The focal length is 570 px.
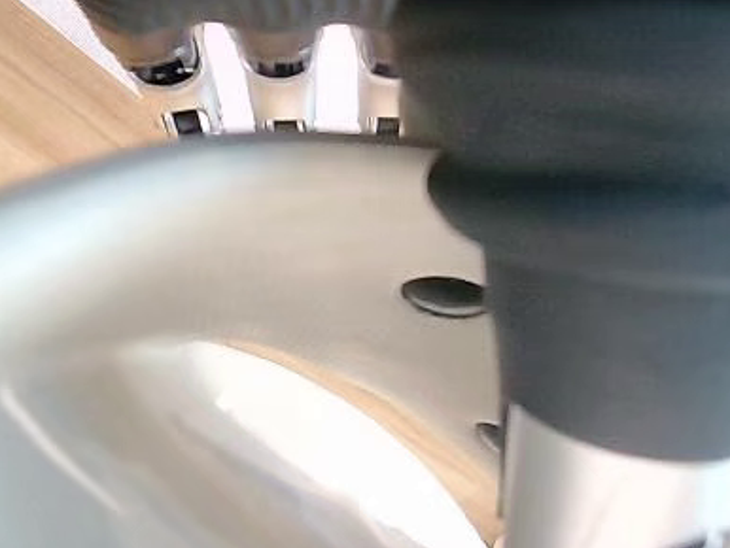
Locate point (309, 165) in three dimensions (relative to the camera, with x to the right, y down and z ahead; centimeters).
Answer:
(-0.6, -1.2, 6.2)

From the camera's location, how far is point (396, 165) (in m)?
0.06

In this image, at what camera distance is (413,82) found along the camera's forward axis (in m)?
0.05

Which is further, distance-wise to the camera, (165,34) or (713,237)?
(165,34)

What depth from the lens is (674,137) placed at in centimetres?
4.1

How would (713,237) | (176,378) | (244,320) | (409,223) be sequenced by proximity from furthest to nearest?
(176,378), (244,320), (409,223), (713,237)

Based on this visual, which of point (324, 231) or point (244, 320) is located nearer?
point (324, 231)

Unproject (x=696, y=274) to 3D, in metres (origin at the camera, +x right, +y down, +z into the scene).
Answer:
(0.024, 0.000, 0.044)

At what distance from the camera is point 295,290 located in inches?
3.18

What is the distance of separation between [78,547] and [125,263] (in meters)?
0.07

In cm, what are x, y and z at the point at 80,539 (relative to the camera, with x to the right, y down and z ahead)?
(-5.7, 5.4, 10.7)

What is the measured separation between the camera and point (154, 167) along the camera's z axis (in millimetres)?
78

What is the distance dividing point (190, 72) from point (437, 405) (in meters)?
0.12

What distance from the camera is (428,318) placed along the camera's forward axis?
8.0 cm

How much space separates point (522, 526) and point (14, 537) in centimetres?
10.2

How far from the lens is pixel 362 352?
90 millimetres

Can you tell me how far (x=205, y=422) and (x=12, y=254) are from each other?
0.06 metres

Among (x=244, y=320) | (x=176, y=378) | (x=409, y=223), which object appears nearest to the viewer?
(x=409, y=223)

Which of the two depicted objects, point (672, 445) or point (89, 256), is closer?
point (672, 445)

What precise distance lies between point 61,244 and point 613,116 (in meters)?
0.07

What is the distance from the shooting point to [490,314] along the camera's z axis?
0.06 metres

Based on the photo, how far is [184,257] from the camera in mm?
80
